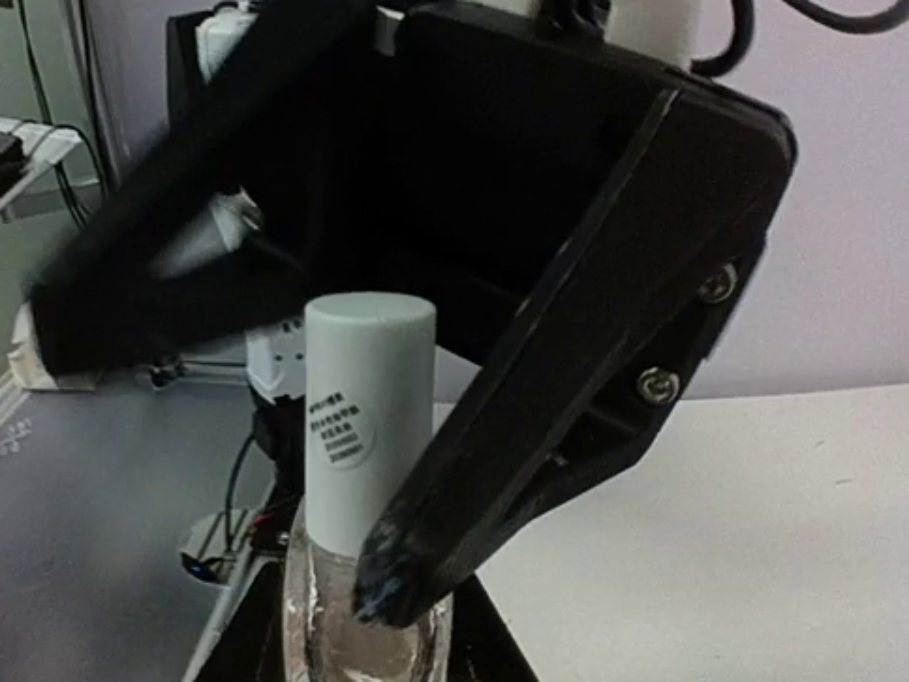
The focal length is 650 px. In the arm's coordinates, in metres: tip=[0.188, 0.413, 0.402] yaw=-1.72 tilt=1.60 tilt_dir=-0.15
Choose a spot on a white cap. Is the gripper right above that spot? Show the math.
White cap: at (369, 403)
Spot straight below the gripper: (382, 576)
Offset right in the image ≈ 0.001 m
Offset up in the image ≈ 0.000 m
Image right, in the arm's axes = (cos(yaw), sin(yaw)) = (cos(-1.72), sin(-1.72)) = (-0.149, -0.989)
Image up, in the arm's axes = (-sin(yaw), cos(yaw)) = (0.989, -0.149)
Move = offset right * image right + offset up * image up = 0.001 * (-0.149, -0.989) + 0.000 * (0.989, -0.149) = (0.000, -0.001) m
Target = tip + move = (0.188, 0.413) + (0.000, -0.001) = (0.188, 0.412) m
Distance to move = sqrt(0.000^2 + (-0.001)^2) = 0.001 m
Lined up (within 0.02 m)? 0.001 < 0.02, so yes
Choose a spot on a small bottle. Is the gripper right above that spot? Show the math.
Small bottle: at (354, 628)
Spot straight below the gripper: (382, 576)
Offset right in the image ≈ -0.004 m
Offset up in the image ≈ -0.017 m
Image right, in the arm's axes = (cos(yaw), sin(yaw)) = (cos(-1.72), sin(-1.72)) = (-0.149, -0.989)
Image up, in the arm's axes = (-sin(yaw), cos(yaw)) = (0.989, -0.149)
Move = offset right * image right + offset up * image up = -0.004 * (-0.149, -0.989) + (-0.017) * (0.989, -0.149) = (-0.016, 0.006) m
Target = tip + move = (0.188, 0.413) + (-0.016, 0.006) = (0.172, 0.419) m
Distance to move = sqrt((-0.016)^2 + 0.006^2) = 0.017 m
Lined up (within 0.02 m)? 0.017 < 0.02, so yes
